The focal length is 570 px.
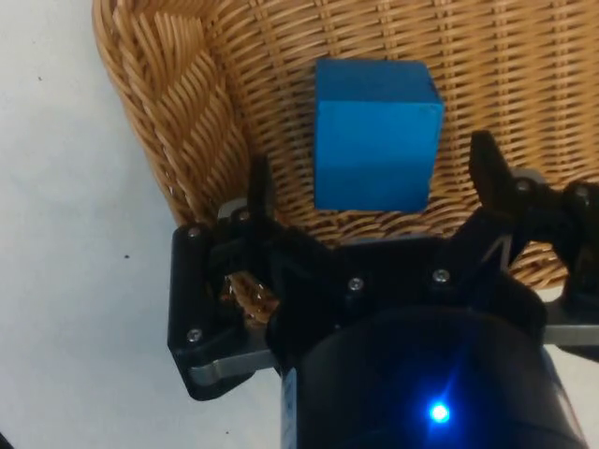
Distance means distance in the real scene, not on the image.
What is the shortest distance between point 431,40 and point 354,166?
0.241ft

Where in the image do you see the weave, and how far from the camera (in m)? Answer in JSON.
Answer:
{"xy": [187, 84], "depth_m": 0.247}

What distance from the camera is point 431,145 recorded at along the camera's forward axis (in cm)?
23.0

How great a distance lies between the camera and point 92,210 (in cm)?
32.8

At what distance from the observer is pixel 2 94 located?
286 mm

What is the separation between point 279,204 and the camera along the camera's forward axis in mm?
308

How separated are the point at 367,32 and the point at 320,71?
0.102 feet

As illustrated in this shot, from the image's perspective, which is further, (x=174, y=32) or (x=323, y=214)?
(x=323, y=214)

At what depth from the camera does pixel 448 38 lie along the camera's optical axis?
25.8 cm

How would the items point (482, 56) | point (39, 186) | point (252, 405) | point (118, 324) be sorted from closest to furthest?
point (482, 56) < point (39, 186) < point (118, 324) < point (252, 405)

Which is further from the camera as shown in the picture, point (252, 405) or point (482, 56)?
point (252, 405)

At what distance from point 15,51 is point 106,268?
0.14m

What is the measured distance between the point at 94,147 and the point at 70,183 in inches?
1.13

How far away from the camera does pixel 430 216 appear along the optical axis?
0.997ft

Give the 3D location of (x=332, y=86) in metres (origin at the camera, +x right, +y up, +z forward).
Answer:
(0.013, 0.061, 0.233)

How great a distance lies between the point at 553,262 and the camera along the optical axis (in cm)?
27.3

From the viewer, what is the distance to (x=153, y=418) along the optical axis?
0.44 m

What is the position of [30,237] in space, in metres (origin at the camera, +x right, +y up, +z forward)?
(-0.160, -0.001, 0.340)

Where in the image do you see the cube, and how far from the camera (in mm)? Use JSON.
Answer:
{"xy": [375, 136], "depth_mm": 228}
